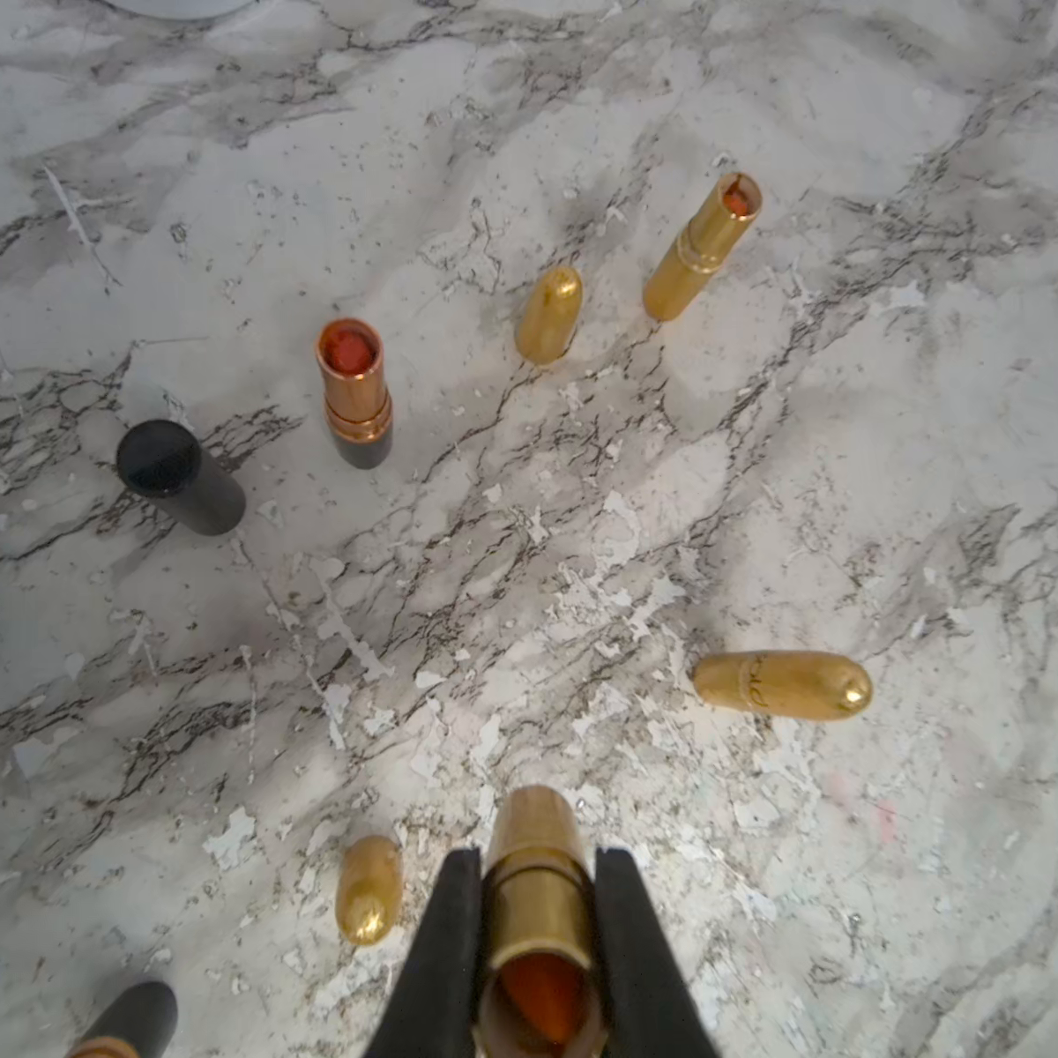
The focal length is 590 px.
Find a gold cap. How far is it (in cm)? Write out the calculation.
Location: (555, 299)
Edge pixels: (532, 363), (570, 267)
Apparent size = √((570 - 532)² + (363 - 267)²) = 103 px
Real size ≈ 3.7 cm
Distance from the camera = focal length · real size / apparent size = 590 · 3.7 / 103 = 21.2 cm
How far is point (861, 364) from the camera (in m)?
0.26
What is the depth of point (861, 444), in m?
0.25
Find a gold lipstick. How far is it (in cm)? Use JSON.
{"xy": [732, 207], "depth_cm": 18.9}
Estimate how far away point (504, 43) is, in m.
0.25
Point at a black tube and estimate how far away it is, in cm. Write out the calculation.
Location: (167, 468)
Edge pixels: (161, 510), (202, 447)
Apparent size = √((202 - 161)² + (510 - 447)²) = 75 px
Real size ≈ 1.8 cm
Distance from the camera = focal length · real size / apparent size = 590 · 1.8 / 75 = 14.2 cm
